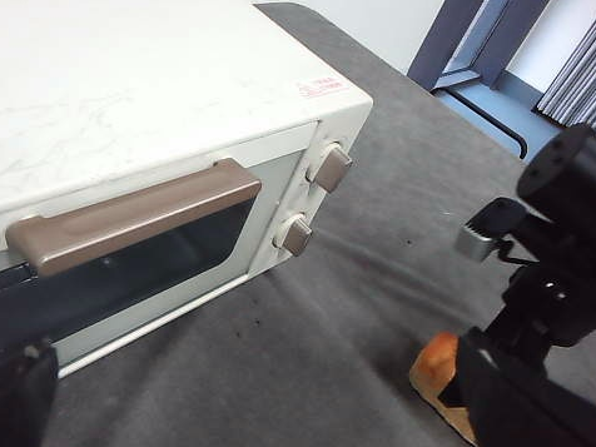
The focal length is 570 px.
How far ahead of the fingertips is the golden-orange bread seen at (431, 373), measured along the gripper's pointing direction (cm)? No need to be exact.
Approx. 30 cm.
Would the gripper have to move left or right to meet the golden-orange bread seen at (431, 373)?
Looks like right.
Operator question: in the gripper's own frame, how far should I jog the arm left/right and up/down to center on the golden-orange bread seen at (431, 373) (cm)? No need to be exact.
The gripper should go 15 cm to the right and 22 cm down.
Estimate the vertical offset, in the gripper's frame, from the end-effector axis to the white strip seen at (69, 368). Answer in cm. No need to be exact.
In the end effector's frame, the vertical correction needed to align with the white strip seen at (69, 368) is 16 cm down.
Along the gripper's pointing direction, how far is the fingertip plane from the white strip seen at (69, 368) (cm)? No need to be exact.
Still 22 cm.
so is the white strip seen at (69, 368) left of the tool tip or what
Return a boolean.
True
